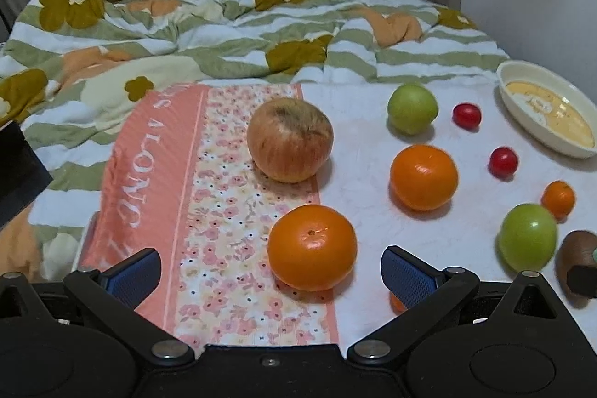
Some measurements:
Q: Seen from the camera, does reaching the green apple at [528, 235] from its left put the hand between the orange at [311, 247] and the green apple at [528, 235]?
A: Yes.
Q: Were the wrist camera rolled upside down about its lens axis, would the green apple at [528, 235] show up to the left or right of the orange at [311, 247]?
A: Left.
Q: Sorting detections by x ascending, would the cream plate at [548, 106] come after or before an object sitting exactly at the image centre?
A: After.
